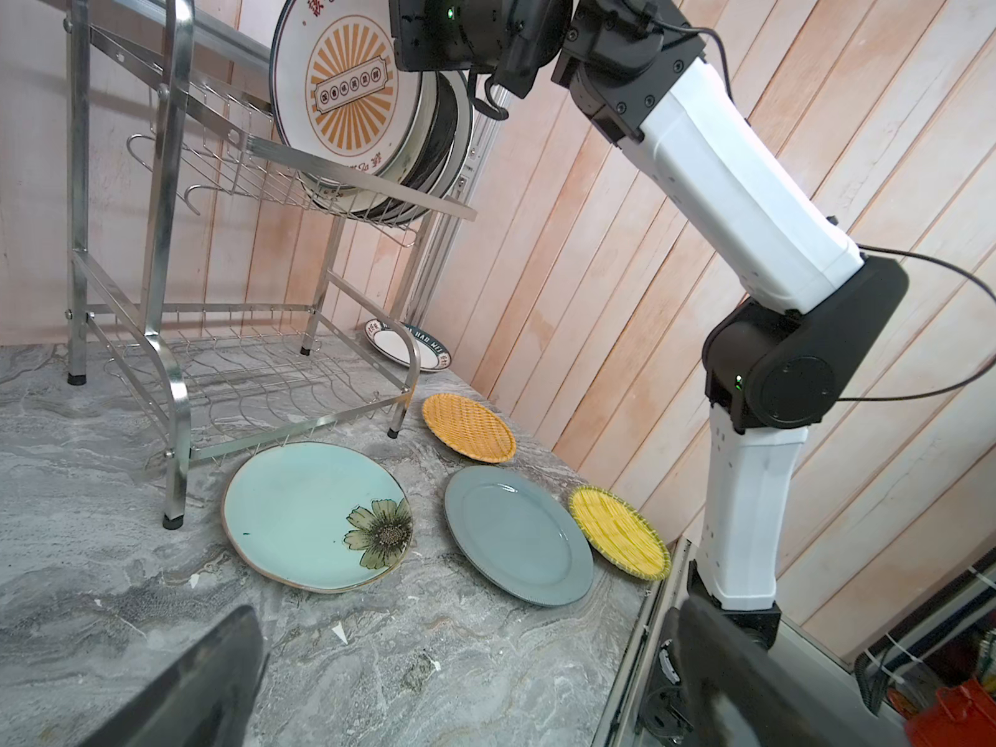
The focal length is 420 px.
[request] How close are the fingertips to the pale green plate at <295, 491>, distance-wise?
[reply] about 42.1 cm
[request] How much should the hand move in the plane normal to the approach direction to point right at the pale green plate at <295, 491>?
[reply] left 19.2 cm, then down 22.3 cm
